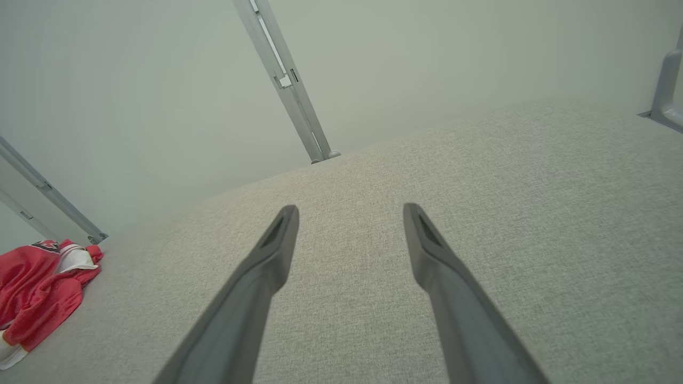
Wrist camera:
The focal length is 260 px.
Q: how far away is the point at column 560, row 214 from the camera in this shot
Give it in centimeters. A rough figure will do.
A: 22 cm.
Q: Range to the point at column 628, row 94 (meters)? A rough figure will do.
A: 0.68 m.
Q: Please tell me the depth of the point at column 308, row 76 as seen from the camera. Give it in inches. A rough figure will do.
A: 28 in.
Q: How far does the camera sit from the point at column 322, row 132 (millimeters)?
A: 796 mm.
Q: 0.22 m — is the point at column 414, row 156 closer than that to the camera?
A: No.
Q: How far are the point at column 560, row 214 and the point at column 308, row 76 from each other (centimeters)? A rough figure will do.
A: 65 cm.
